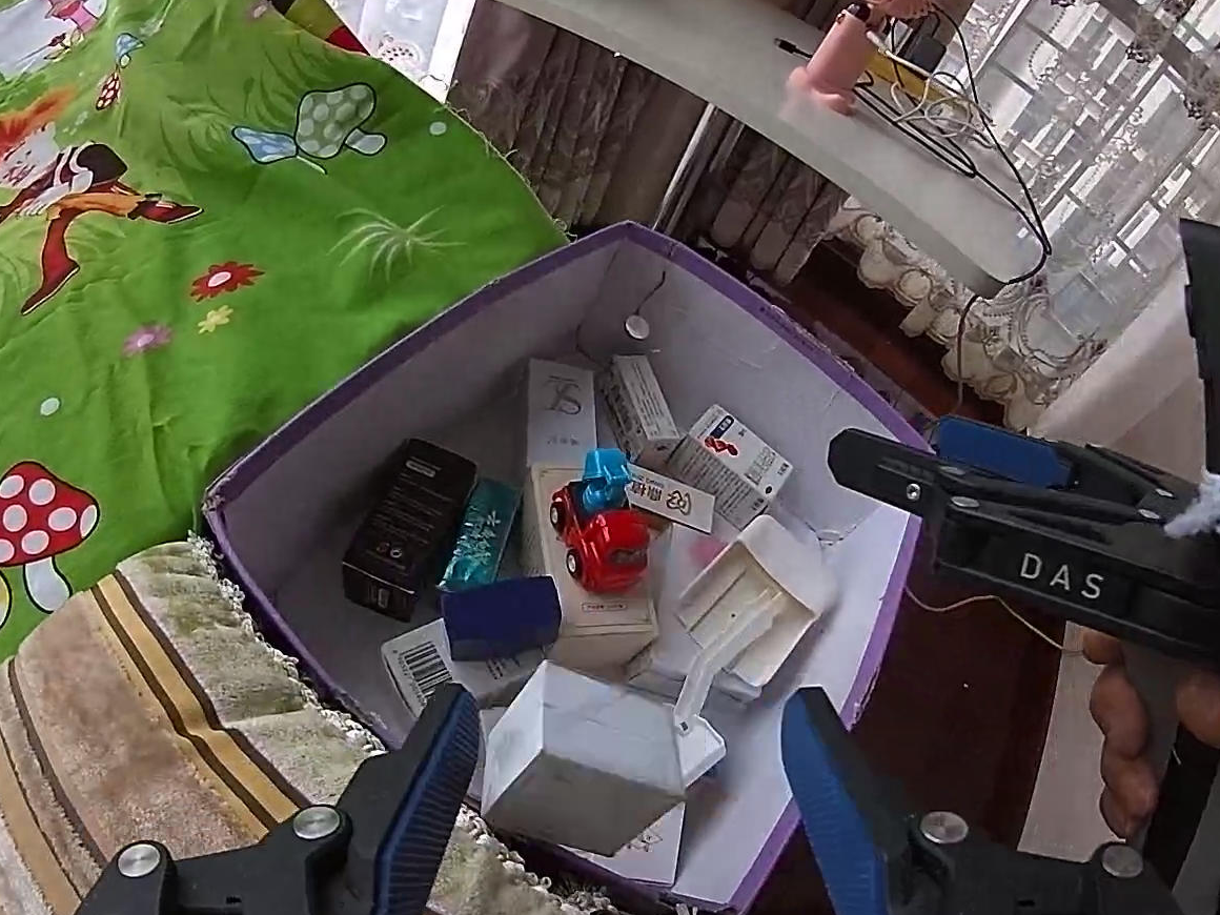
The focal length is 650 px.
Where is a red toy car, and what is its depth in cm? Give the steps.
Location: (611, 543)
Opposite edges: (567, 546), (642, 520)
Size in the image = sqrt((642 - 567)^2 + (546 - 520)^2) = 79 px
True size ≈ 3.6 cm
Depth = focal length * true size / size in the image = 650 * 3.6 / 79 = 29.6 cm
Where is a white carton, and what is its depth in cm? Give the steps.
Location: (722, 458)
Opposite edges: (689, 433), (769, 501)
Size in the image = sqrt((769 - 689)^2 + (501 - 433)^2) = 105 px
True size ≈ 6.4 cm
Depth = focal length * true size / size in the image = 650 * 6.4 / 105 = 39.6 cm
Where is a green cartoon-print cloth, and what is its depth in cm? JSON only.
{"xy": [219, 239], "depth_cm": 26.4}
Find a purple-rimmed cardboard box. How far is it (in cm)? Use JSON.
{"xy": [453, 386], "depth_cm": 32.7}
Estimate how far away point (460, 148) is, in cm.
32.7
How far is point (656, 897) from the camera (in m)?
0.181
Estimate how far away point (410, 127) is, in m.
0.318
